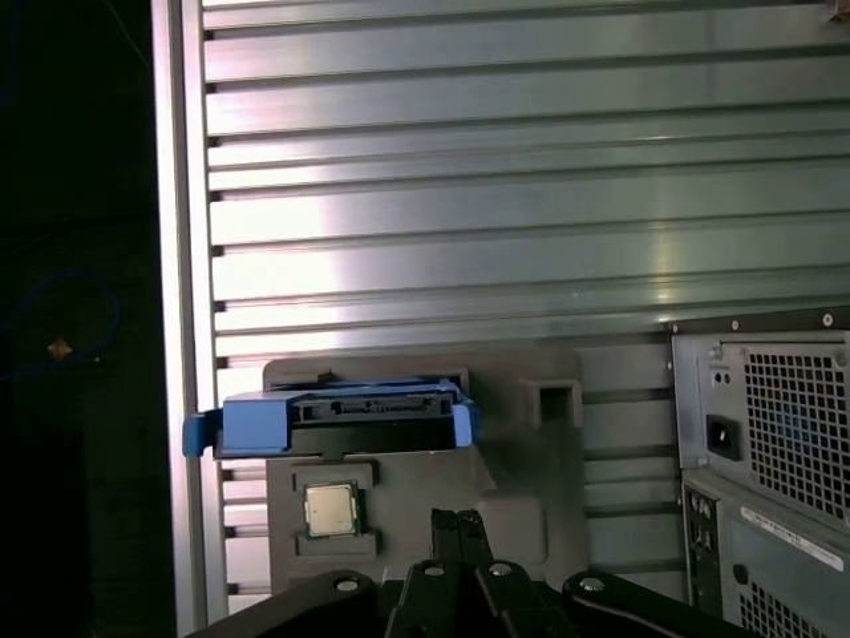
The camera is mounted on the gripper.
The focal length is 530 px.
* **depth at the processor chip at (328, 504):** 34.5 cm
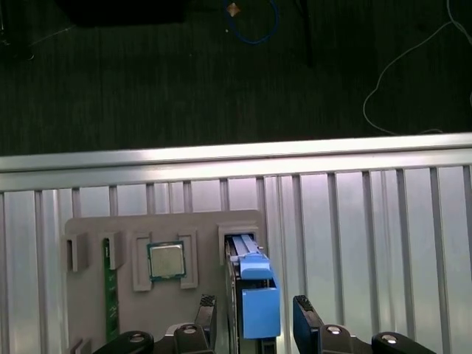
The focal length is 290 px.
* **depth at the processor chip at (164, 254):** 29.0 cm
